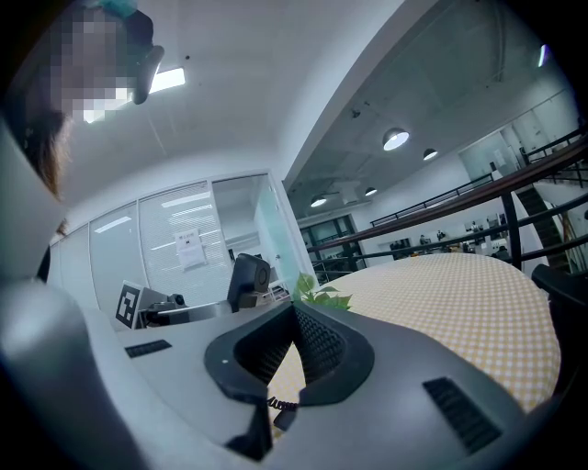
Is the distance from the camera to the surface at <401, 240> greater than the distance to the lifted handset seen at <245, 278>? yep
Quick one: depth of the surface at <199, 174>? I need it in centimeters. around 173.0 cm
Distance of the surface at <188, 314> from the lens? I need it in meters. around 0.118 m
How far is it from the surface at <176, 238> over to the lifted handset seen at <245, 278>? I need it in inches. around 75.6 in
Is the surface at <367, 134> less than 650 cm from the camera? yep
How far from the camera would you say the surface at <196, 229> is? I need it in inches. around 61.7 in
